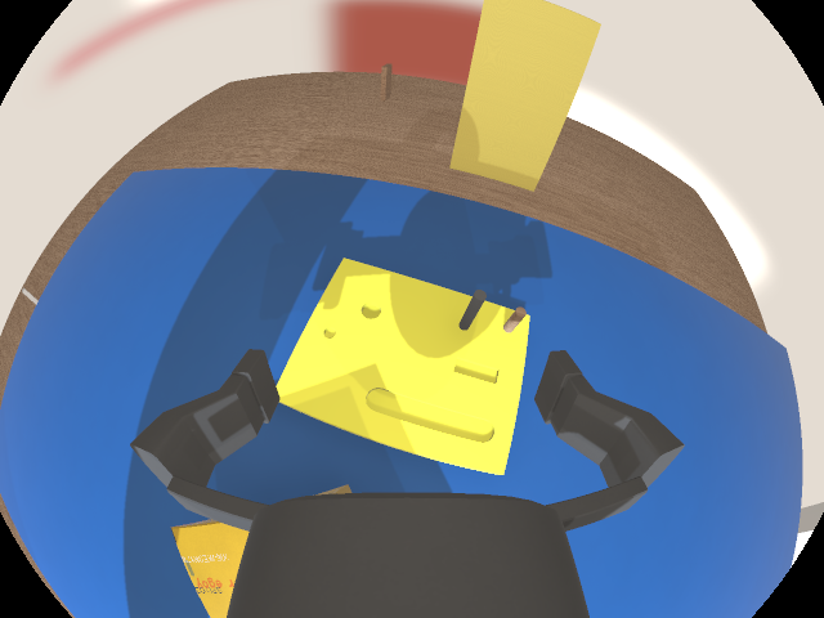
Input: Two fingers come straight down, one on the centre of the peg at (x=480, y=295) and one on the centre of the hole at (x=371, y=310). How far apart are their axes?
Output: 6.0 centimetres
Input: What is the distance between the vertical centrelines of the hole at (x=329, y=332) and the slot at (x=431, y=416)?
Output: 7.8 centimetres
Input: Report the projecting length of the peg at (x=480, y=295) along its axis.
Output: 3.6 centimetres
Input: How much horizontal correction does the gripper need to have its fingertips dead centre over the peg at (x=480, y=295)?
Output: 6.5 centimetres
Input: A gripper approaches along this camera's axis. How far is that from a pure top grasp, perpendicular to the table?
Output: 31°
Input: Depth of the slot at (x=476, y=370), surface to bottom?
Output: 0.3 centimetres
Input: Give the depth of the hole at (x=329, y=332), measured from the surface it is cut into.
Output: 0.3 centimetres
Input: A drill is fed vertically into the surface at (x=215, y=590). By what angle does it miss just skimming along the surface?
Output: 90°
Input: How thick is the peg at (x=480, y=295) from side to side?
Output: 0.7 centimetres
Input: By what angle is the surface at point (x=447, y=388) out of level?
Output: 0°
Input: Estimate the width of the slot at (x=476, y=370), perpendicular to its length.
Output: 1.0 centimetres
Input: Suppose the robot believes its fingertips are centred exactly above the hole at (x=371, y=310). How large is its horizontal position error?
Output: 6.3 centimetres
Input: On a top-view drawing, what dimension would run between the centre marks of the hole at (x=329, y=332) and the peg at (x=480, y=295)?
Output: 8.4 centimetres
